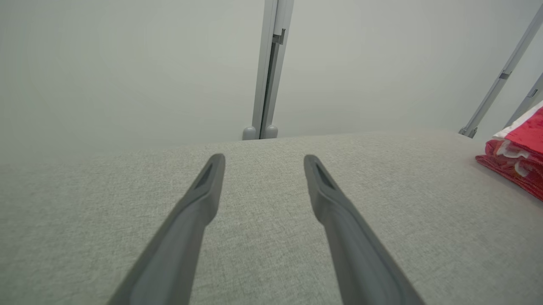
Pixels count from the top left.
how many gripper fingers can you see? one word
two
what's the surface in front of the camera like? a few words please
pale grey, speckled and flat
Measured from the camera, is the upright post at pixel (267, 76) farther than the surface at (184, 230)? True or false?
true
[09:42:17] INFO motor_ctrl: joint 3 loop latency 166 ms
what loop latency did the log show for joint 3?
166 ms
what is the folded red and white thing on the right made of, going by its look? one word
fabric
